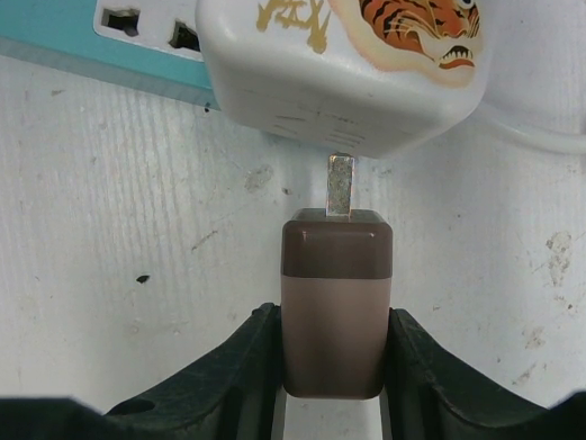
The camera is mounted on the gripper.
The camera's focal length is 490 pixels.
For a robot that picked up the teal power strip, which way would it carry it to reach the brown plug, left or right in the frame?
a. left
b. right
b
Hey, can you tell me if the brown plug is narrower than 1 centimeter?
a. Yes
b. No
b
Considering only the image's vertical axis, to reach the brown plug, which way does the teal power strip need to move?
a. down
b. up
a
